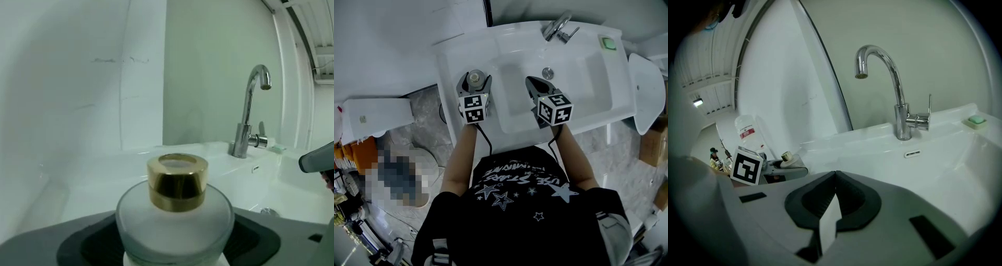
For point (229, 131) and point (135, 124), which is farther from the camera?
Answer: Point (229, 131)
Tell me the distance from the viewpoint to point (254, 187). Give it in millimetres. A rough figure will do.
Answer: 292 millimetres
How far away from the viewer does point (118, 81) sit in millimetres? A rough figure will do.
Answer: 234 millimetres
How far does point (108, 90) sit from point (229, 131) in millimetres? A rough figure will do.
Answer: 592 millimetres
For this image, determine the depth of point (108, 90). Give it in millimetres. A rough figure will do.
Answer: 229 millimetres
Estimate the distance from the camera to point (95, 95). Give it in millimetres. A rough figure will do.
Answer: 220 millimetres
distance camera point (227, 175)
Give it in millimetres. A rough figure will do.
Answer: 241 millimetres
